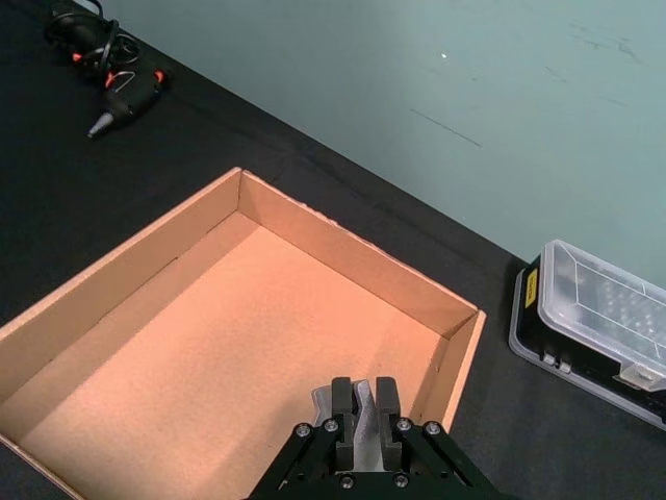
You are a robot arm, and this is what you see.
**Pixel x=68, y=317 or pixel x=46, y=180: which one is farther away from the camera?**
Pixel x=46, y=180.

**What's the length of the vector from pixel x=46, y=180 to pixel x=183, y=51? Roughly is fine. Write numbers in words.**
Sixty-three centimetres.

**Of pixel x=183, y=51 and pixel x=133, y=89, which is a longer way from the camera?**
Pixel x=183, y=51.

